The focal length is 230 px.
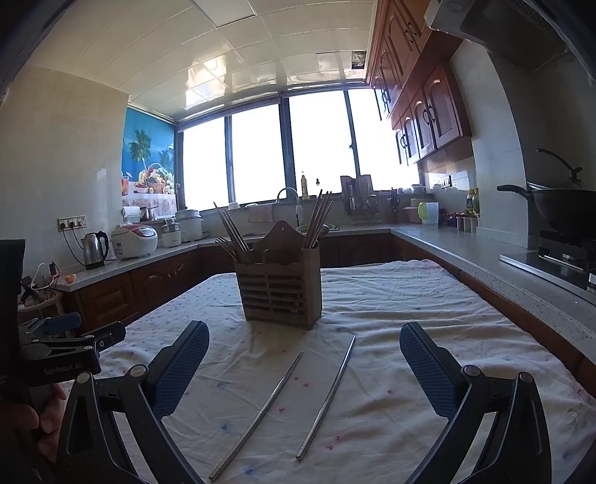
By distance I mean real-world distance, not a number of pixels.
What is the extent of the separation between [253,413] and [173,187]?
2696 mm

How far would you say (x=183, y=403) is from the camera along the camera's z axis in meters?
0.201

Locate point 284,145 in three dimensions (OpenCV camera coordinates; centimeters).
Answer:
(-19.0, -111.8, 214.2)

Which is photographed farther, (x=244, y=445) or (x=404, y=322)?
(x=404, y=322)

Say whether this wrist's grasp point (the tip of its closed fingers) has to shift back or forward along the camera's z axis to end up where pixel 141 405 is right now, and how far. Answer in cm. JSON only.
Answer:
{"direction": "back", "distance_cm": 8.4}

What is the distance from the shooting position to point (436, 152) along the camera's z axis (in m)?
1.067

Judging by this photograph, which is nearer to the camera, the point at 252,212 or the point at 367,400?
the point at 367,400

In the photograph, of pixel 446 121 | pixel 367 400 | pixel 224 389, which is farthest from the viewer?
pixel 446 121

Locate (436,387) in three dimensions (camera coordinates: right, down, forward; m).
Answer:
(0.051, 0.050, 0.066)

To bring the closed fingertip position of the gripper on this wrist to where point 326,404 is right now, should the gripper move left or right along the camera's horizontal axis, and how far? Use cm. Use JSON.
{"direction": "right", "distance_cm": 2.3}

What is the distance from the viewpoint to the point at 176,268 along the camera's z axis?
141.2 cm

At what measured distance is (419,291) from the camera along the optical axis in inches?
18.65

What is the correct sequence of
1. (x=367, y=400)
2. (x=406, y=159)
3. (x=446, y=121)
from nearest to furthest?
(x=367, y=400) < (x=446, y=121) < (x=406, y=159)

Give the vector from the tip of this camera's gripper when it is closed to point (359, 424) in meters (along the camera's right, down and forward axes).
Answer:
(0.053, 0.123, 0.041)

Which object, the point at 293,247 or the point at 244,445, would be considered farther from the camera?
the point at 293,247

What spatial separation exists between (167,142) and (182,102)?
507mm

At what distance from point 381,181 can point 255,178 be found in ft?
4.187

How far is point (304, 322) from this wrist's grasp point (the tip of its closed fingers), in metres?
0.264

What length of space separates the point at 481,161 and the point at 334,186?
5.042ft

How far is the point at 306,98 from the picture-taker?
2.020 metres

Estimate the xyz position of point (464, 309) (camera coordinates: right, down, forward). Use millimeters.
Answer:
(303, 102, 345)

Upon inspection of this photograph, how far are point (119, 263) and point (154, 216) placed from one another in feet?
3.065

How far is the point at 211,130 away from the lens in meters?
2.226

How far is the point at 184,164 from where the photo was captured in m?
2.345

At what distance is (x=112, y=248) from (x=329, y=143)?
212.6cm

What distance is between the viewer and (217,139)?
223.6 centimetres

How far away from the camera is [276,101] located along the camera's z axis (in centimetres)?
202.6
